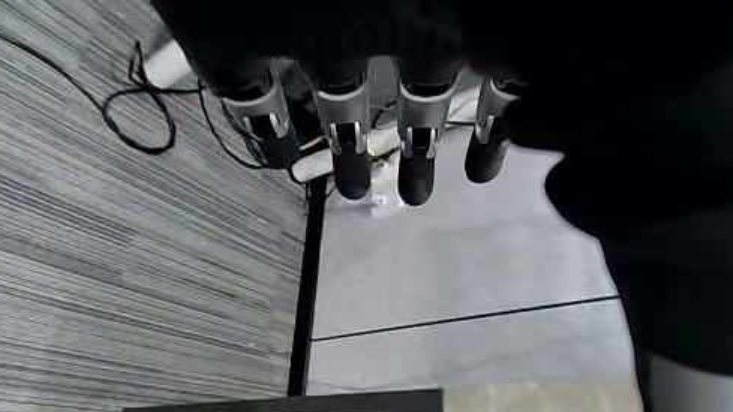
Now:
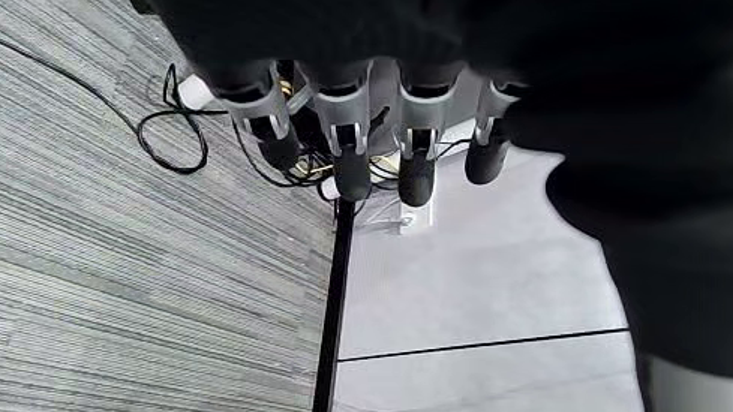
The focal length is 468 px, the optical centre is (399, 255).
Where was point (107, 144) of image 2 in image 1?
[72, 122]
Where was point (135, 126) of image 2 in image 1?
[101, 104]
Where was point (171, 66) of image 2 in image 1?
[137, 44]
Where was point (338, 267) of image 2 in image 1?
[310, 249]
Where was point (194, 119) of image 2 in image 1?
[161, 98]
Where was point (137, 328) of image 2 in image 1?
[109, 309]
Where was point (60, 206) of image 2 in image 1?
[27, 185]
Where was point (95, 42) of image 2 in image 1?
[57, 18]
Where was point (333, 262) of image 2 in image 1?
[305, 244]
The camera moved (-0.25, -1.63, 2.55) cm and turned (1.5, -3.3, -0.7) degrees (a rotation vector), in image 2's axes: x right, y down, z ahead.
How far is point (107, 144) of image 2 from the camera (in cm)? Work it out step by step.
Match in image 1: (72, 122)
Lens distortion: small
Corrected for the turn = (72, 122) rotated by (-1.5, 3.3, 0.7) degrees = (114, 136)
Parallax in y = 136 - 144 = -8 px, too small to triangulate
Estimated depth: about 74.2 cm
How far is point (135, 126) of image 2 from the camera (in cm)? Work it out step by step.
Match in image 1: (101, 104)
Lens distortion: small
Corrected for the turn = (101, 104) rotated by (-1.5, 3.3, 0.7) degrees = (141, 119)
Parallax in y = 119 - 126 = -7 px, too small to triangulate
Estimated depth: about 77.9 cm
